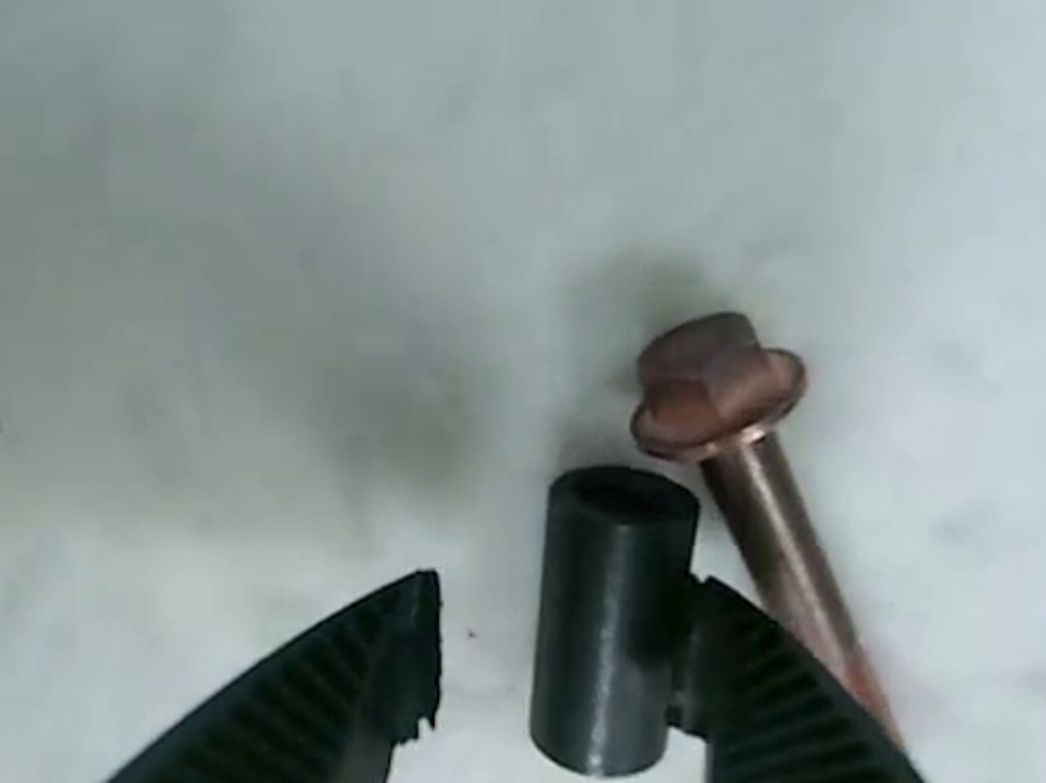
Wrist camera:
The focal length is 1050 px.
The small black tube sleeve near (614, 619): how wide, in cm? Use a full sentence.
To grasp the small black tube sleeve near (614, 619), the gripper must open about 1.8 centimeters.

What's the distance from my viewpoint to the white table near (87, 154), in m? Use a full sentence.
The white table near (87, 154) lies at roughly 0.117 meters from the camera.

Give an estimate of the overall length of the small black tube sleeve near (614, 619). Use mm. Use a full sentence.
Along its longest axis, the small black tube sleeve near (614, 619) measures 37 millimeters.

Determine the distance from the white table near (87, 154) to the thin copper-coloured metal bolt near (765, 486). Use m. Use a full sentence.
Measured in 3D, the distance from the white table near (87, 154) to the thin copper-coloured metal bolt near (765, 486) is 0.086 meters.

